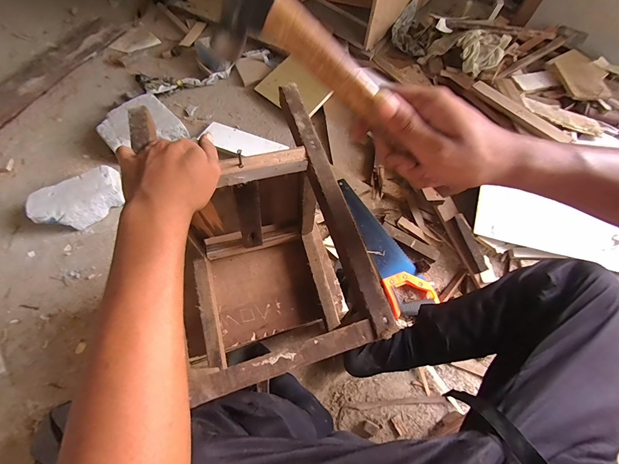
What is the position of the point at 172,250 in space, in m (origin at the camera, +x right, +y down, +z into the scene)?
(-0.110, 0.015, 0.237)

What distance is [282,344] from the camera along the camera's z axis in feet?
2.292

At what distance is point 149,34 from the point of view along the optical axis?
3.672 ft

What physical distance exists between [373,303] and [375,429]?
54.1 cm

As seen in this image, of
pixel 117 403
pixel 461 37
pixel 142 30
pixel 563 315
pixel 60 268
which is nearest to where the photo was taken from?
pixel 117 403

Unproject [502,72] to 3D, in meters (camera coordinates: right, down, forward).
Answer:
(0.708, -0.586, 1.085)

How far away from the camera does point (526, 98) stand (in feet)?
3.349

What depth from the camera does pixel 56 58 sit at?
99.8 centimetres

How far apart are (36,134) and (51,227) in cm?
35.0

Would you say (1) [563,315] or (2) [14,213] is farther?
(2) [14,213]

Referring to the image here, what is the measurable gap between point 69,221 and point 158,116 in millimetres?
368

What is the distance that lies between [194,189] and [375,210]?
649mm

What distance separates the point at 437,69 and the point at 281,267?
999mm

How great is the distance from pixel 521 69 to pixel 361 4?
2.090 feet

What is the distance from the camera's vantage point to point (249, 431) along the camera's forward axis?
0.934ft

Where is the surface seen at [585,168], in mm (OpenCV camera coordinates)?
(220, -51, 235)

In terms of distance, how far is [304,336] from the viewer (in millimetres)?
706

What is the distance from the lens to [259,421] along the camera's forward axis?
30.3 cm

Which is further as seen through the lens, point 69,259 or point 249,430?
point 69,259

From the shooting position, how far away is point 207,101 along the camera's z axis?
1007 mm

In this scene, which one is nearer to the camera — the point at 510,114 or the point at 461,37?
the point at 510,114

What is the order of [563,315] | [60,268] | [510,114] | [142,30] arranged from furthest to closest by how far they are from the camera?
[142,30], [510,114], [60,268], [563,315]

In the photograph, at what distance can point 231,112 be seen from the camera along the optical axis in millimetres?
988
